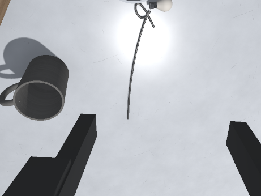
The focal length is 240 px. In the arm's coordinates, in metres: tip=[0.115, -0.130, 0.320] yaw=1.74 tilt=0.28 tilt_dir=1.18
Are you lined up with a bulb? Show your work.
Bulb: pixel (162, 4)
Where the gripper would land: (119, 21)
Error right in the image ≈ 0.070 m
Error up in the image ≈ 0.032 m
Image right, in the arm's axes = (cos(yaw), sin(yaw)) = (cos(1.74), sin(1.74)) = (-0.168, 0.986)
Image up, in the arm's axes = (-sin(yaw), cos(yaw)) = (-0.986, -0.168)
Move = error right × image right + error up × image up = 0.070 × (-0.168, 0.986) + 0.032 × (-0.986, -0.168) = (-0.043, 0.064) m
Goal = tip + move = (0.115, -0.130) + (-0.043, 0.064) = (0.072, -0.066) m
Distance to move = √((-0.043)² + 0.064²) = 0.077 m
Lined up (within 0.02 m)? 0.077 ≥ 0.02, so no
